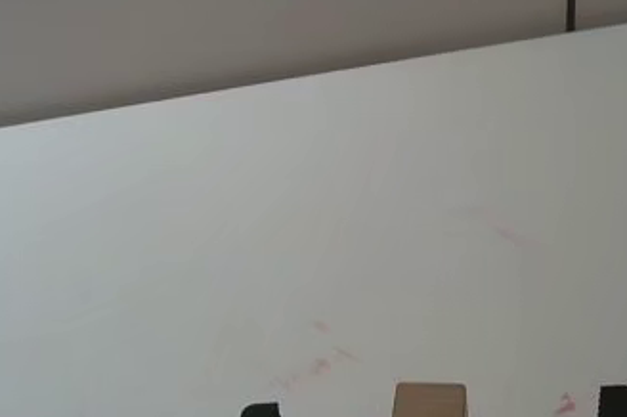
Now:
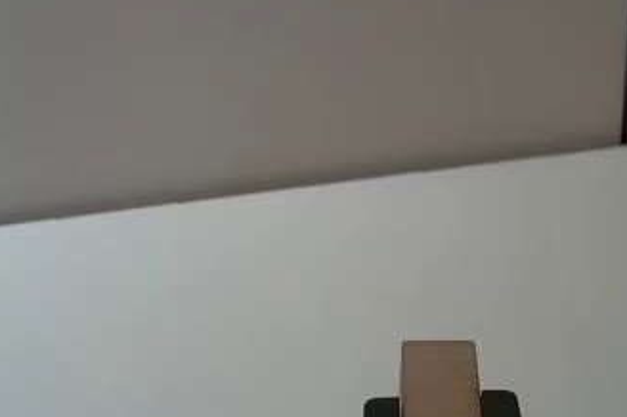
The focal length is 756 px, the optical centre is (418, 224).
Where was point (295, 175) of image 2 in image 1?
[218, 78]
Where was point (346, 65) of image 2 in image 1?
out of view
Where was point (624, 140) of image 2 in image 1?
[570, 26]
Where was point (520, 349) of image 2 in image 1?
[461, 247]
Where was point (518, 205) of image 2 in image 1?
[460, 99]
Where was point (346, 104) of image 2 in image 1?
out of view
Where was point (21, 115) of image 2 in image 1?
out of view
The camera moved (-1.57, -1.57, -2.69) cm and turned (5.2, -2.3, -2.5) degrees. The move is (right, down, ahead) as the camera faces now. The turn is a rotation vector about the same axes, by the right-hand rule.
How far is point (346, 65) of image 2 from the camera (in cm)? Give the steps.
Match in image 1: out of view, so can't triangulate
Depth ≈ 38.6 cm
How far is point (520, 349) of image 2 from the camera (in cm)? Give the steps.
Match in image 1: (461, 247)
Lens distortion: small
Without the rotation = (461, 247) rotated by (-5.2, 2.3, 2.5) degrees = (489, 319)
Shift in x = 489 - 520 = -31 px
Pixels from centre = 489 - 418 = 71 px
Depth = (focal length · move right - pixels from centre · move ahead) / shift = (756 · (-1.57) - 71 · (-2.69)) / (-31) = (-1186.92 - (-190.99)) / (-31) = -995.93 / (-31) = 32.1 cm
